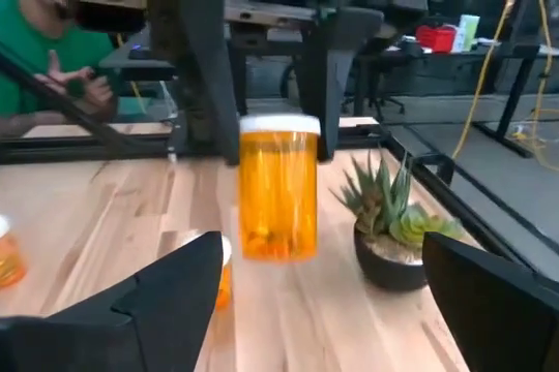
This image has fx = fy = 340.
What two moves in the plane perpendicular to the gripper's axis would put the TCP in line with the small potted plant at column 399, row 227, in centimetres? 9.3 cm right, 10.4 cm down
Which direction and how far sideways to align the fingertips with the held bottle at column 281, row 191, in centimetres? 1.8 cm left
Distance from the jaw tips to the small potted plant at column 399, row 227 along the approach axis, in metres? Approximately 0.208 m
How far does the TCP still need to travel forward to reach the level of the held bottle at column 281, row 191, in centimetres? Approximately 5.0 cm
